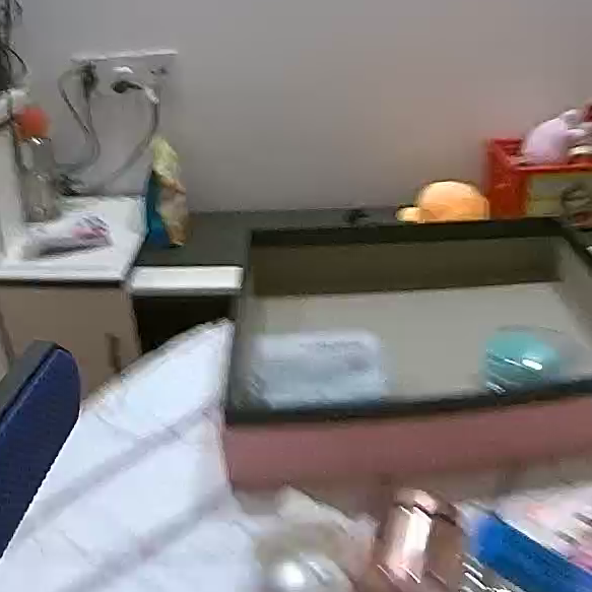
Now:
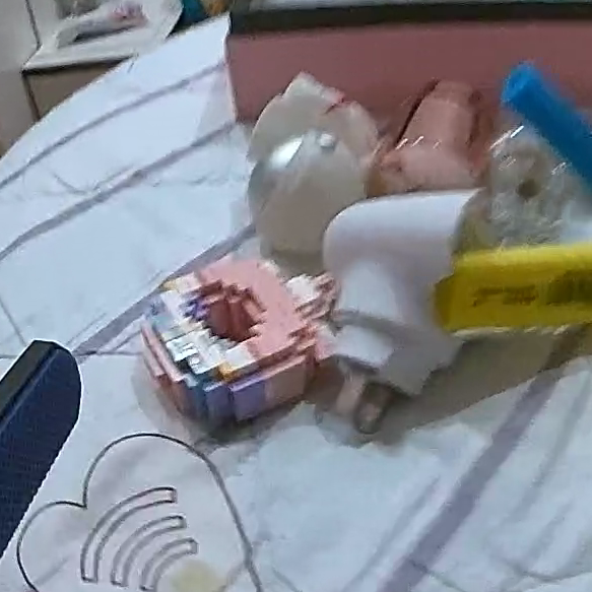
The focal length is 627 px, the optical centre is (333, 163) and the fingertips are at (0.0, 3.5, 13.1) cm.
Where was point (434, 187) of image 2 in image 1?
out of view
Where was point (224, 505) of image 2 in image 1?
out of view
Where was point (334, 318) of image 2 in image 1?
out of view
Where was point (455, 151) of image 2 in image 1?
[430, 568]
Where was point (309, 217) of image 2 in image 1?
out of view
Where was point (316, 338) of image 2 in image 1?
out of view
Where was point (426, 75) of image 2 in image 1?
[403, 457]
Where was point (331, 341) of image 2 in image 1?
out of view
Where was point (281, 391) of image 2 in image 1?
out of view
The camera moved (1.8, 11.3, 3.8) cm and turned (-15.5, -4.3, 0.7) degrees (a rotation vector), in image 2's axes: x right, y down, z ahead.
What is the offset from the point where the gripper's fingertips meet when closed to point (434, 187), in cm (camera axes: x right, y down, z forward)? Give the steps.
Match in image 1: out of view, so can't triangulate
Estimated depth ≈ 22.5 cm
Right of the camera = (x − centre x) × depth / focal length = (434 − 333) × 22.5 / 627 = 3.6 cm
Down from the camera = (y − centre y) × depth / focal length = (187 − 163) × 22.5 / 627 = 0.9 cm
Offset = (right, down, depth) − fingertips = (3.6, 0.9, 22.5) − (0.0, 3.5, 13.1) = (3.6, -2.6, 9.4) cm
Between the fingers? no
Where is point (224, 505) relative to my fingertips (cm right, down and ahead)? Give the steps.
Match in image 1: out of view, so can't triangulate
Estimated depth ≈ 14.5 cm
Right of the camera ≈ -2.8 cm
Down from the camera ≈ 8.9 cm
Offset = (right, down, depth) − fingertips = (-2.8, 8.9, 14.5) − (0.0, 3.5, 13.1) = (-2.8, 5.4, 1.4) cm
Between the fingers? no
